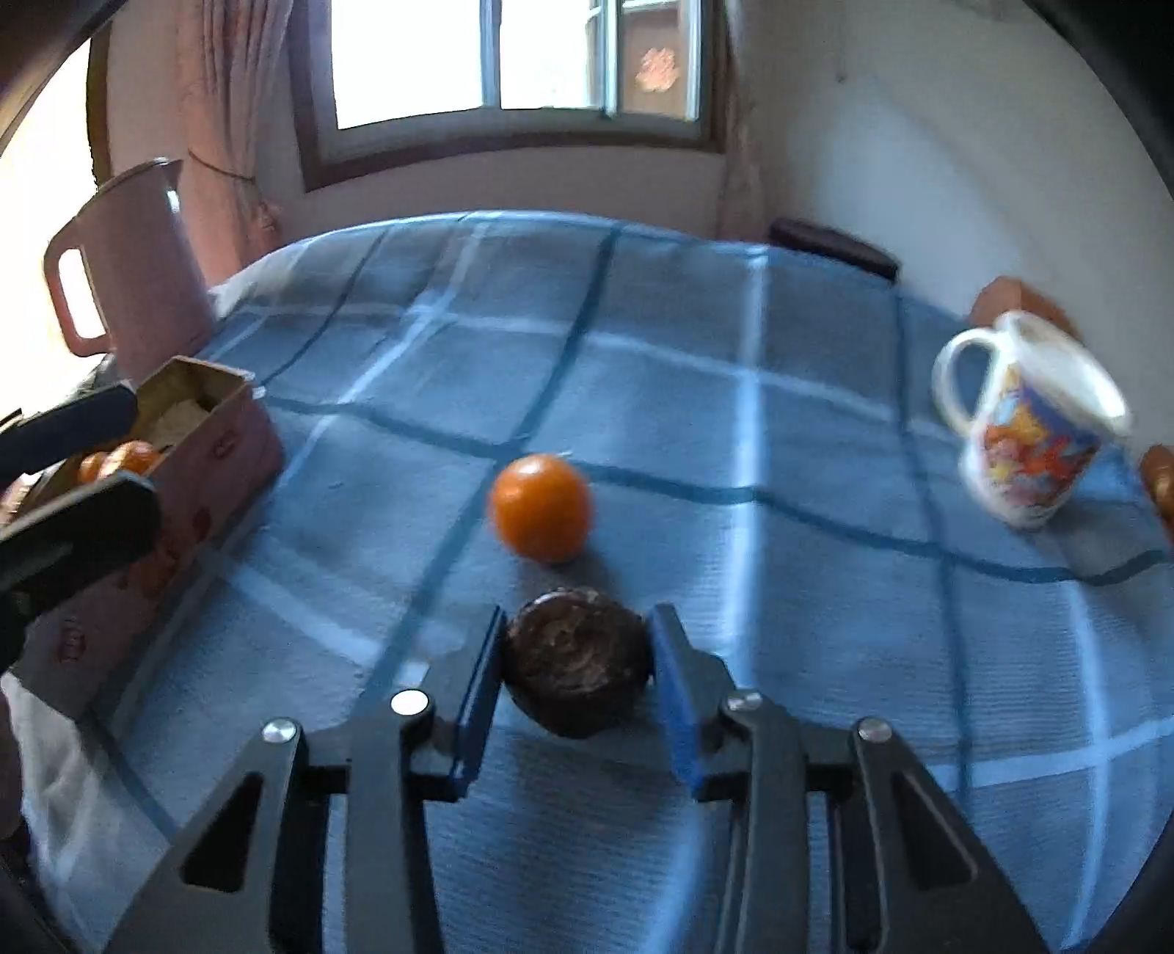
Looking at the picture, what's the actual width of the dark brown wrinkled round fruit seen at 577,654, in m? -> roughly 0.037 m
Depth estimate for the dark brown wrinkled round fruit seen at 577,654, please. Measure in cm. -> 10.4 cm from the camera.
